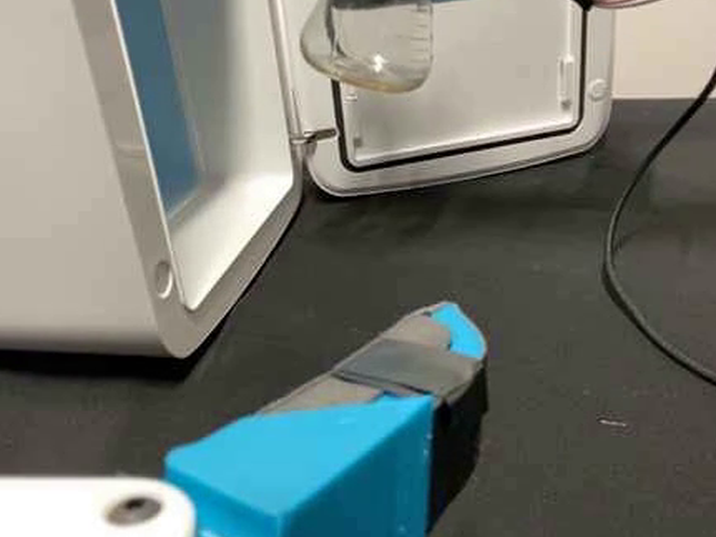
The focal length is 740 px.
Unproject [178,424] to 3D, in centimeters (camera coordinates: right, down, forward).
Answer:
(-8.4, 7.3, 34.6)

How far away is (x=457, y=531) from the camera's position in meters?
0.275

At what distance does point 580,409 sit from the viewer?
1.081 feet

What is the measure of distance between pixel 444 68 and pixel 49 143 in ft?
1.115

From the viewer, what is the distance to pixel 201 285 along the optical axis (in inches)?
16.40

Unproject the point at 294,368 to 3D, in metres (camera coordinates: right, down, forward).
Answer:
(-0.032, 0.051, 0.381)

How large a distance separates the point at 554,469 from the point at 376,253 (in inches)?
8.88

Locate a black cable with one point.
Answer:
[612, 266]

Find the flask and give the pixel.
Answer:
(376, 30)

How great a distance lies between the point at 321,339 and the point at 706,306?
201mm

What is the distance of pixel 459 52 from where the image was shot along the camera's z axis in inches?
22.50

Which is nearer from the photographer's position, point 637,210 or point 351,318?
point 351,318

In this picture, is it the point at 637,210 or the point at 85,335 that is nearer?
the point at 85,335

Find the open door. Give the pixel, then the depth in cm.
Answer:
(479, 68), 58.1 cm

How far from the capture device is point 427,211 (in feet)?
1.811

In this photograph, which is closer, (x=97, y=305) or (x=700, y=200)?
(x=97, y=305)

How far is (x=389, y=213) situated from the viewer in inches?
21.93

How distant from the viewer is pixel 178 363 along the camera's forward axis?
39.5cm

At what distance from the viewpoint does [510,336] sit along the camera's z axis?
0.387 metres
